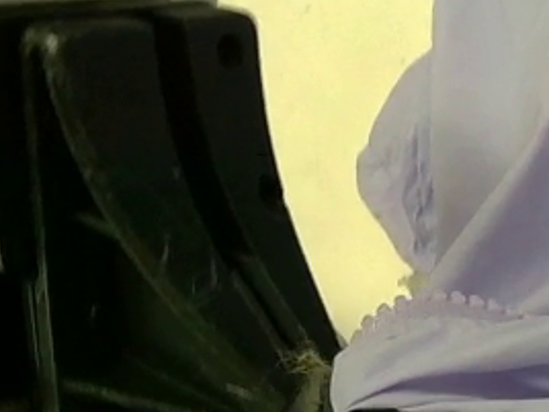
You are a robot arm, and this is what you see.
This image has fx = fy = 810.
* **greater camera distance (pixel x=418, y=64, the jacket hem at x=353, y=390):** Pixel x=418, y=64.
